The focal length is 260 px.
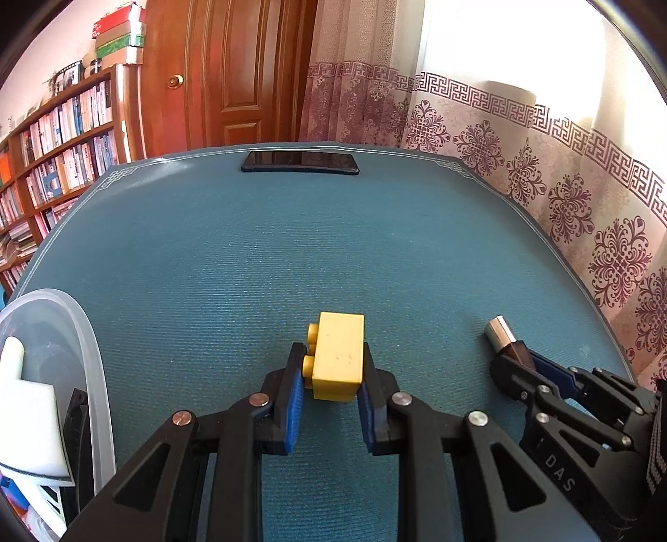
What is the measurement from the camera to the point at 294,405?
80 mm

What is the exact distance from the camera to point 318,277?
18.3 cm

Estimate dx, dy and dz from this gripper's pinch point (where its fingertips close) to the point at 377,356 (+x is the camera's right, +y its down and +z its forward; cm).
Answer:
(2.8, 0.6, 1.2)

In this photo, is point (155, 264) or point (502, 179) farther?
point (502, 179)

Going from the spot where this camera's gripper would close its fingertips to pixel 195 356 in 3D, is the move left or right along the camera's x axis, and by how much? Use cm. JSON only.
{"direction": "left", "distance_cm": 7.6}

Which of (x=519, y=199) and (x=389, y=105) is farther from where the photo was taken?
(x=389, y=105)

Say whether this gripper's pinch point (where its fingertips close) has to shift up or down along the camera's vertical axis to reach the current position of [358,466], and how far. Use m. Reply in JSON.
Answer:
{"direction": "down", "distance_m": 0.051}

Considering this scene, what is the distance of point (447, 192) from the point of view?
0.33 metres

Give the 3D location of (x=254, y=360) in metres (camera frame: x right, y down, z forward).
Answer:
(-0.041, 0.042, 0.133)

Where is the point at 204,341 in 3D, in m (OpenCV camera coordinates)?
(-0.074, 0.034, 0.137)

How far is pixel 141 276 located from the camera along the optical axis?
16.6 cm

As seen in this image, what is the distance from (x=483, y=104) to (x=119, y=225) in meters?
0.68

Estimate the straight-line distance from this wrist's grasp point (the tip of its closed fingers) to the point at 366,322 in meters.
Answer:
0.04

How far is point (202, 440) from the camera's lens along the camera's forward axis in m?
0.06

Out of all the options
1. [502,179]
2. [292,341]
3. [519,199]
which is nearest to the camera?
[292,341]

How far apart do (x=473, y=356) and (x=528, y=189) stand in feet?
1.22

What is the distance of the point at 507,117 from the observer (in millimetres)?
335

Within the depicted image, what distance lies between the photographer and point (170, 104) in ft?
2.53

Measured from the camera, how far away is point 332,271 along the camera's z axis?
18.9cm

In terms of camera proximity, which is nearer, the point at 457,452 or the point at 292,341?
the point at 457,452

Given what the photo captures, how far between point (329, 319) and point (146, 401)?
11.2cm

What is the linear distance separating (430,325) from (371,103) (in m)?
0.67

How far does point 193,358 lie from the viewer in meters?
0.13

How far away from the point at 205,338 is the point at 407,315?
130 millimetres

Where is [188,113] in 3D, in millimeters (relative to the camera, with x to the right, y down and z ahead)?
(-637, -778, 834)

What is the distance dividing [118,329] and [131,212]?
0.18m

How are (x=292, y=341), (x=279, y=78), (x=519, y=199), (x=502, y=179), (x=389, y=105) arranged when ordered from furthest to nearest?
1. (x=279, y=78)
2. (x=389, y=105)
3. (x=502, y=179)
4. (x=519, y=199)
5. (x=292, y=341)
